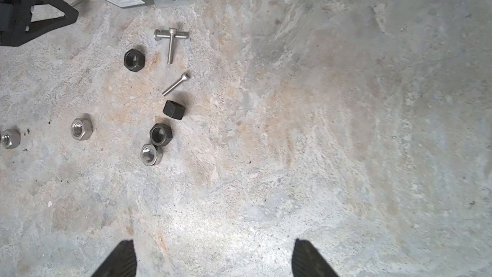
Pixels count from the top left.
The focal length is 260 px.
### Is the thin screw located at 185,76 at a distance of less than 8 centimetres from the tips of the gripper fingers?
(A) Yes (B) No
B

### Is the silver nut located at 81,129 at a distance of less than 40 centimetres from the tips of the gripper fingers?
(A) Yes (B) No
A

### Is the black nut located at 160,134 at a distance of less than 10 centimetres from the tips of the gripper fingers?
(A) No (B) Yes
A

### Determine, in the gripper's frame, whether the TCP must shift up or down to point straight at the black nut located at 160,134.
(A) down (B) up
A

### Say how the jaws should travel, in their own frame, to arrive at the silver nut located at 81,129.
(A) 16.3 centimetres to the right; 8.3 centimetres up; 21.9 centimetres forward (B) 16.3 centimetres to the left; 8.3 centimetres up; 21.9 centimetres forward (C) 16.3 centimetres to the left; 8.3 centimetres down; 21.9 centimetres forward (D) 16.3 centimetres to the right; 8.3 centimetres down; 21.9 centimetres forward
C

